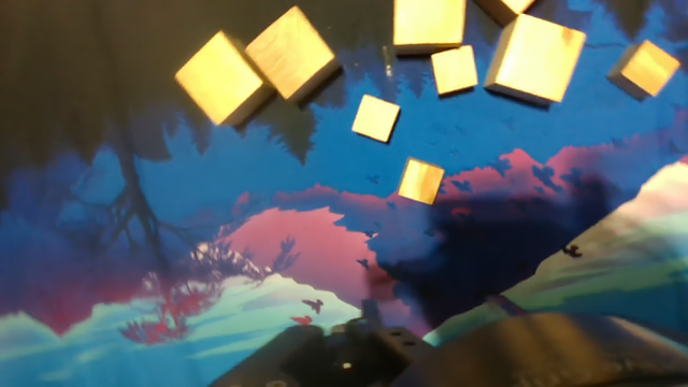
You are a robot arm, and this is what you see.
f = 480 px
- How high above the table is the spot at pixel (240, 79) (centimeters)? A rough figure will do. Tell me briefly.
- Its height is 5 cm.
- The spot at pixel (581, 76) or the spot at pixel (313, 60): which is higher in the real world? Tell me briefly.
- It's the spot at pixel (313, 60).
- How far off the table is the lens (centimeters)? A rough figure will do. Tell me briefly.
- The camera is at 42 cm.
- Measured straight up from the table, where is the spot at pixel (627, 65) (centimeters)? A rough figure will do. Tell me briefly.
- Its height is 3 cm.
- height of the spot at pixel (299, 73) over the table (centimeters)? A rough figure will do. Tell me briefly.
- Its height is 5 cm.
